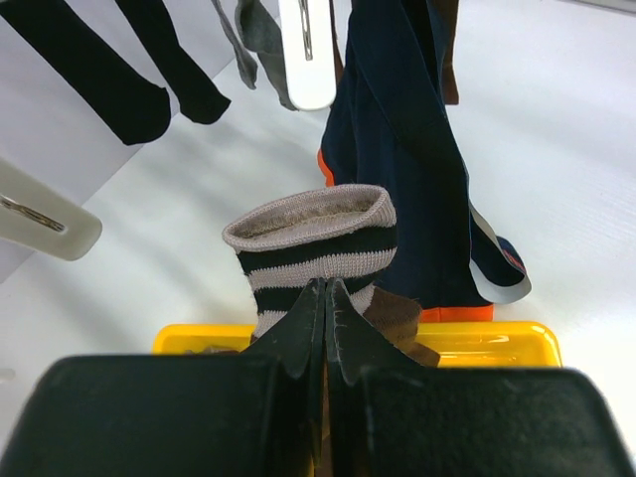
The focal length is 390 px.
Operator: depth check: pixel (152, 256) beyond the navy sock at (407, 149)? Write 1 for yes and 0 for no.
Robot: 1
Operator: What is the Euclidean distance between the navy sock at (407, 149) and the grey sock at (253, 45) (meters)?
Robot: roughly 0.198 m
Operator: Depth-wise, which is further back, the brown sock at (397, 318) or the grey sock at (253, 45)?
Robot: the grey sock
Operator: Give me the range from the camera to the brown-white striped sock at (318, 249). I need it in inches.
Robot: roughly 5.7 in
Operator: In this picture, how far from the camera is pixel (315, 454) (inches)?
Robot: roughly 3.0 in
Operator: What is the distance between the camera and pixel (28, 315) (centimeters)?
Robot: roughly 53.1 cm
